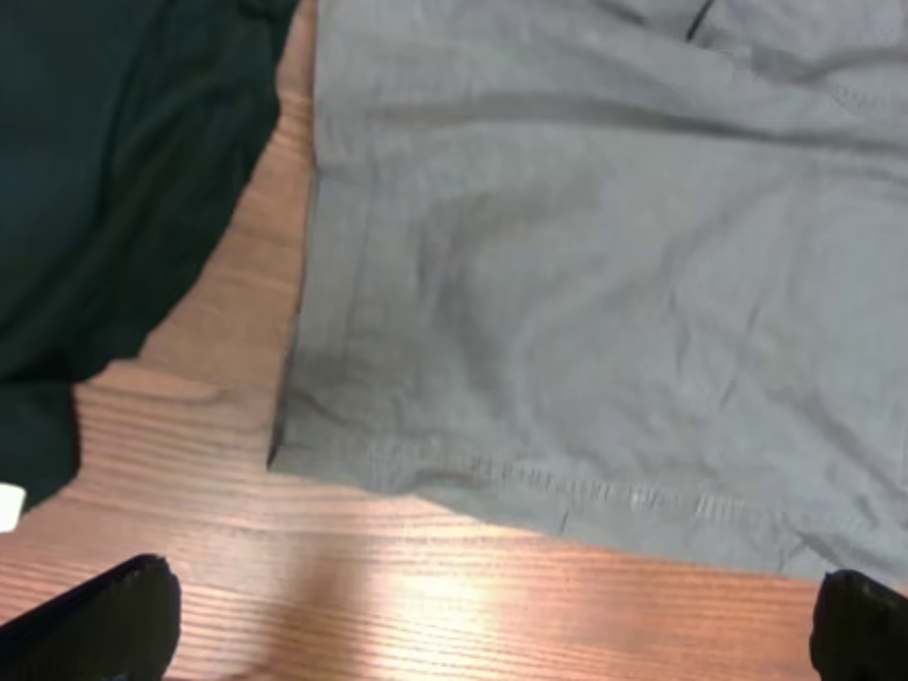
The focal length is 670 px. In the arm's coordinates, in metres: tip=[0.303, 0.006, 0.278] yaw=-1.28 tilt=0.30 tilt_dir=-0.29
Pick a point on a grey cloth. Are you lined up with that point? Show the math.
Grey cloth: pixel (733, 228)
Going straight down, the gripper lands at: (411, 313)
Error right in the image ≈ 0.188 m
Error up in the image ≈ 0.048 m
Image right, in the arm's axes = (cos(yaw), sin(yaw)) = (cos(-1.28), sin(-1.28)) = (0.287, -0.958)
Image up, in the arm's axes = (-sin(yaw), cos(yaw)) = (0.958, 0.287)
Move = error right * image right + error up * image up = 0.188 * (0.287, -0.958) + 0.048 * (0.958, 0.287) = (0.100, -0.166) m
New position = tip + move = (0.303, 0.006) + (0.100, -0.166) = (0.403, -0.160) m
Length of the move = sqrt(0.100^2 + (-0.166)^2) = 0.194 m
Lined up (within 0.02 m)? 0.194 >= 0.02, so no
